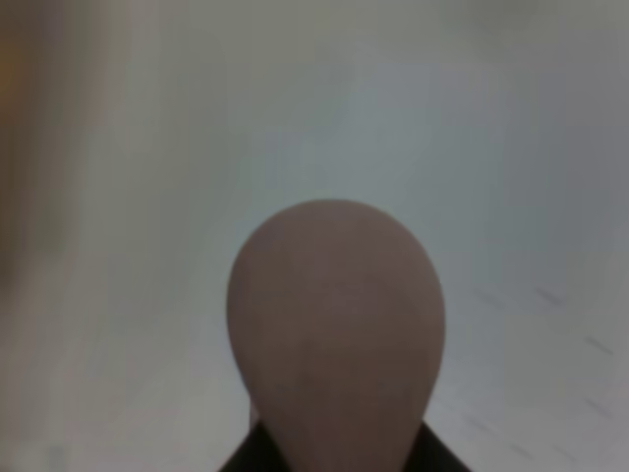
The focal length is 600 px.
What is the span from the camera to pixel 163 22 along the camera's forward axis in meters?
0.369

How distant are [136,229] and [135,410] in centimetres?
11.1

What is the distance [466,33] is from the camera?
1.087ft

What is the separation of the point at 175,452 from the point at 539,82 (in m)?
0.298

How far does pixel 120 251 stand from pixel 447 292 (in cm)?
20.1

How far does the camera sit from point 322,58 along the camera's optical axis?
348 millimetres

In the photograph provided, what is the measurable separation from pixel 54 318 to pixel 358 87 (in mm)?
239

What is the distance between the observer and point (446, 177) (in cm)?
33.2

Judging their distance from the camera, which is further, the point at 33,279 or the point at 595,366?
the point at 33,279

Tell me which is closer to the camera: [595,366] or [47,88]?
[595,366]

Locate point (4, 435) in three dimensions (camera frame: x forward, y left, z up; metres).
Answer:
(0.392, 0.203, -0.129)

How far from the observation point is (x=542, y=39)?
323 mm

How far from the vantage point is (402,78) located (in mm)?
339

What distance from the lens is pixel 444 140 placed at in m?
0.333

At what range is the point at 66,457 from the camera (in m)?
0.382

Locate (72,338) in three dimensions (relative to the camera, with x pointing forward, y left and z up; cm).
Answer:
(38.2, 15.5, -6.4)

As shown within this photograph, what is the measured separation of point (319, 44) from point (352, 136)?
0.057m

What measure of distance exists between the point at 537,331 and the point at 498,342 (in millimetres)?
20

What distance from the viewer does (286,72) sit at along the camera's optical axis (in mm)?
353

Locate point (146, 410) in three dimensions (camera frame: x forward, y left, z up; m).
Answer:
(0.370, 0.104, -0.106)
